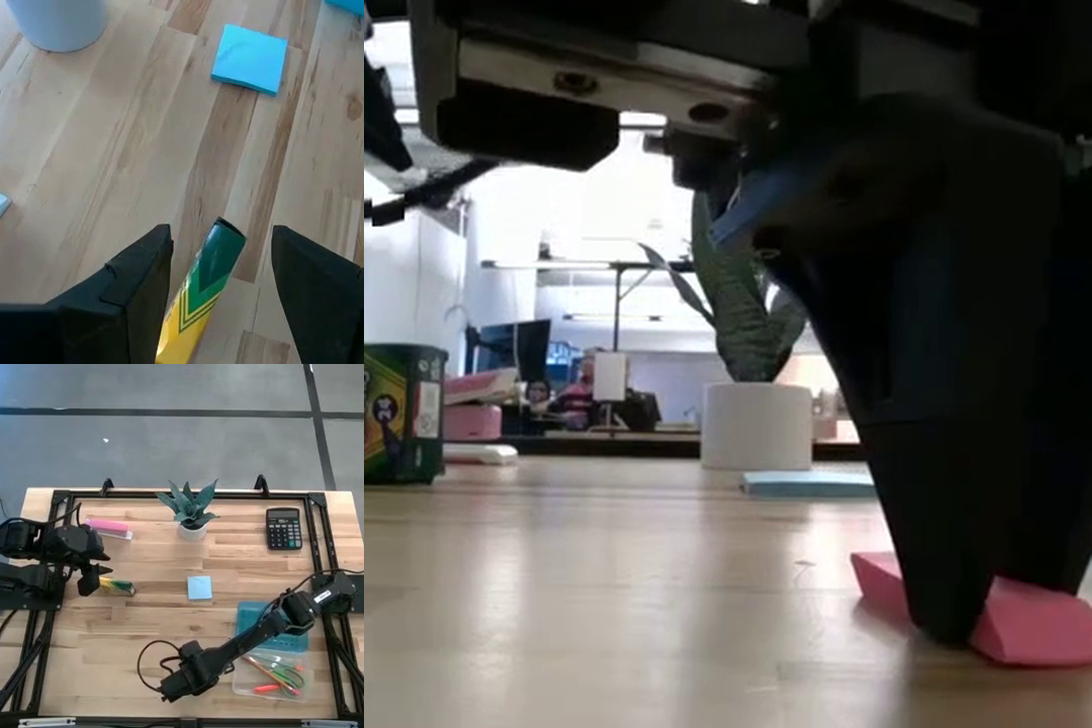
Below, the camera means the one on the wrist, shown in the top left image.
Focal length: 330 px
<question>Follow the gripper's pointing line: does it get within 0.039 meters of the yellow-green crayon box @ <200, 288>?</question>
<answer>No.</answer>
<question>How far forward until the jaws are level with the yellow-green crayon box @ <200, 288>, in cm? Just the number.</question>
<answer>9.6</answer>
